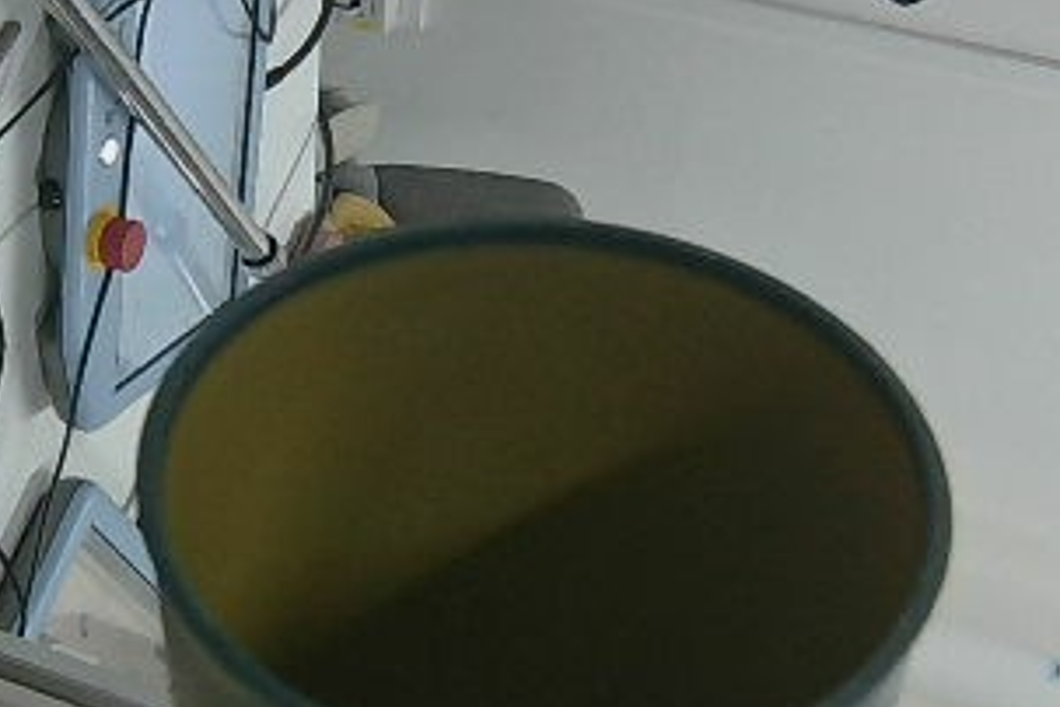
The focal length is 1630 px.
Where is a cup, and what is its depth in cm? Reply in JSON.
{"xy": [550, 526], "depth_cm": 19.4}
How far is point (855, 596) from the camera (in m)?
0.164
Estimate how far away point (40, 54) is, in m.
0.823
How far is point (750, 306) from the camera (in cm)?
17.0
